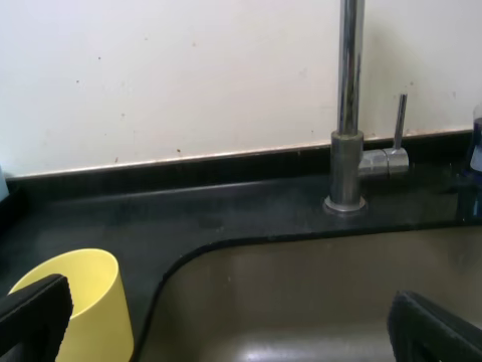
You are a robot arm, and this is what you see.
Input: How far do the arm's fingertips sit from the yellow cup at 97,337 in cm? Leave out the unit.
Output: 15.9
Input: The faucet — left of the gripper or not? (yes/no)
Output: No.
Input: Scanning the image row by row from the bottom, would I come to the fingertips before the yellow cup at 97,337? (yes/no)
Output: No.
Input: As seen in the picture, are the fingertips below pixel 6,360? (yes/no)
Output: No.
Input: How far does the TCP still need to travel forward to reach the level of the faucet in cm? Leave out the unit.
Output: 27.3
